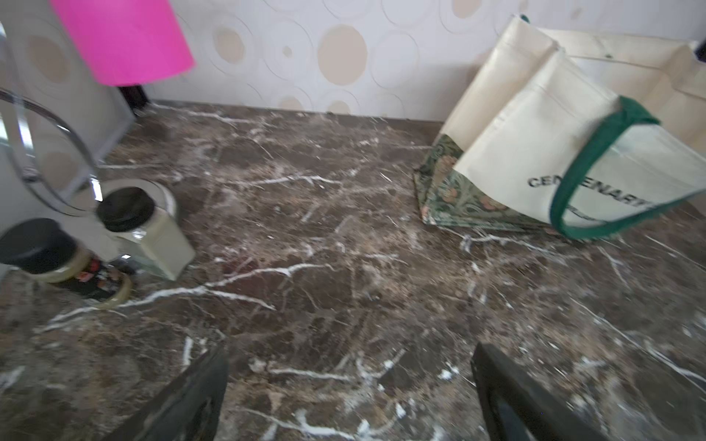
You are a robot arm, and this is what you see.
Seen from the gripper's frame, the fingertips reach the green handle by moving 0.229 meters to the right, 0.070 meters up and 0.151 meters forward.
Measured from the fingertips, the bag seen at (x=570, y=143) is 0.284 meters away.
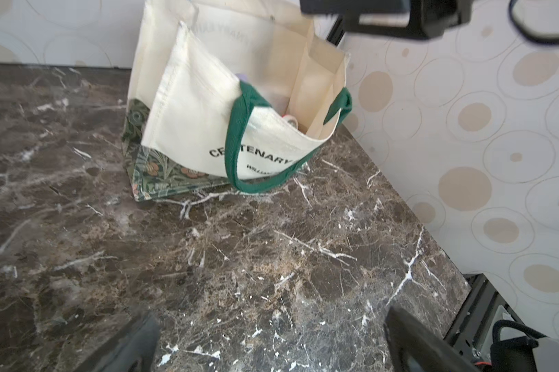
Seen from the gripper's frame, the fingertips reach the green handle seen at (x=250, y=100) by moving 0.018 meters to the left, 0.064 meters up and 0.157 meters forward.
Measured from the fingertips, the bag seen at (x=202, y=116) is 0.202 meters away.
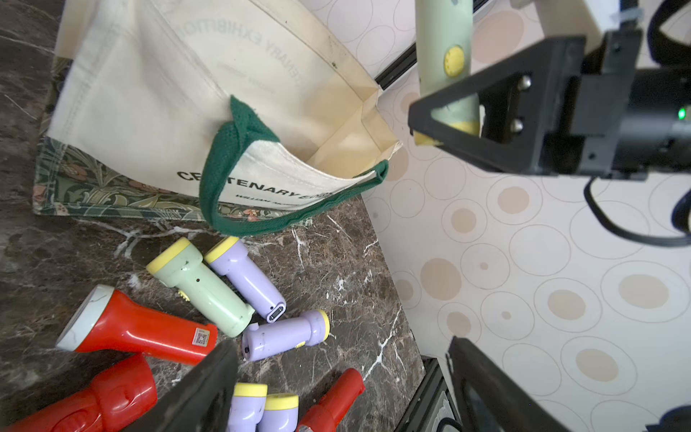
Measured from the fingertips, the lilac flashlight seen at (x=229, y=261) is 0.244 meters away.
